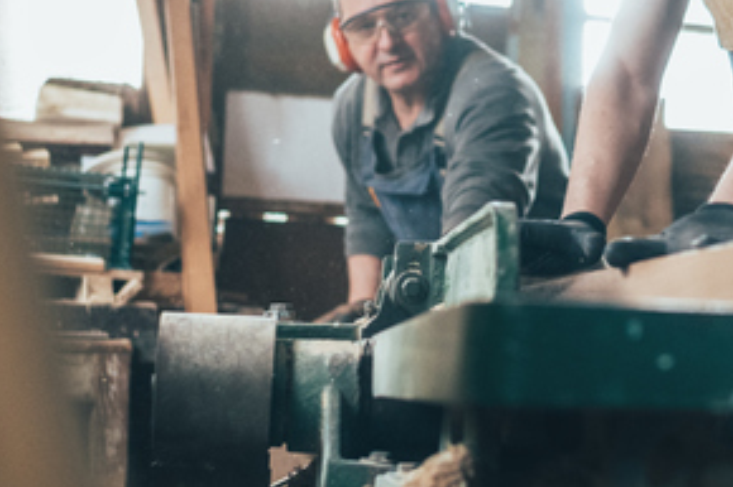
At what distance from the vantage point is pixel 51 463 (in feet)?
1.30

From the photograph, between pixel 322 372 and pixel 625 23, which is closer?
pixel 322 372

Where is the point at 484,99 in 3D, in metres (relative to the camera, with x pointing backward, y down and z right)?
(-2.99, -0.36, 0.30)

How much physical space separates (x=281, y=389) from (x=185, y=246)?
9.08 feet

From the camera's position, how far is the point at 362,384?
4.17ft

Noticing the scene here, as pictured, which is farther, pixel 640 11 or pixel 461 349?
pixel 640 11

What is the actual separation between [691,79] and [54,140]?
2.46 metres

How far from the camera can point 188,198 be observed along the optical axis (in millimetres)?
4011

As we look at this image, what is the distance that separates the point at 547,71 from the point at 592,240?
3.30m

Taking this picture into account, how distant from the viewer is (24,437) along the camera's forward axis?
0.39 metres

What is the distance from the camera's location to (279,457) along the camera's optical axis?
3.28 m

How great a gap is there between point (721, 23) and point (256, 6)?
300cm

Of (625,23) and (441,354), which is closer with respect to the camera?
(441,354)

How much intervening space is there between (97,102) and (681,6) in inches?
114

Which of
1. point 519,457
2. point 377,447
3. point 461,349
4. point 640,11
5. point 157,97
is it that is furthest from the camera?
point 157,97

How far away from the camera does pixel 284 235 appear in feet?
14.5

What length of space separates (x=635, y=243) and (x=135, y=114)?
11.9ft

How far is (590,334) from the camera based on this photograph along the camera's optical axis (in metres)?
0.64

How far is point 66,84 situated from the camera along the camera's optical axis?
432 centimetres

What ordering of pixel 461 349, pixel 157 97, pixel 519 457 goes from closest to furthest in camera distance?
pixel 461 349
pixel 519 457
pixel 157 97

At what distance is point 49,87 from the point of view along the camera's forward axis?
14.1 feet

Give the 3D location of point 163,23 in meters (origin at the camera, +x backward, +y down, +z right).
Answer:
(-4.35, -0.79, -0.72)

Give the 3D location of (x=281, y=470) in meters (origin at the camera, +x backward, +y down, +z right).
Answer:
(-3.33, 0.62, -0.23)
